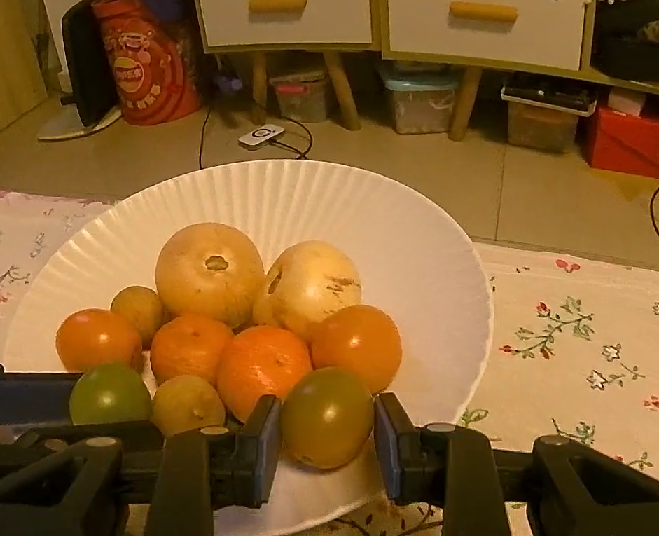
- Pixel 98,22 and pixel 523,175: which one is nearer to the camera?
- Pixel 523,175
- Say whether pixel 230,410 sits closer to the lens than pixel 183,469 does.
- No
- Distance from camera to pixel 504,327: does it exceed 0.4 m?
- No
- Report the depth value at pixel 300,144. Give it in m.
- 1.07 m
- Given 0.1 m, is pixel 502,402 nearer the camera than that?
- No
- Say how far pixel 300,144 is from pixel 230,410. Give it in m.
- 0.94 m
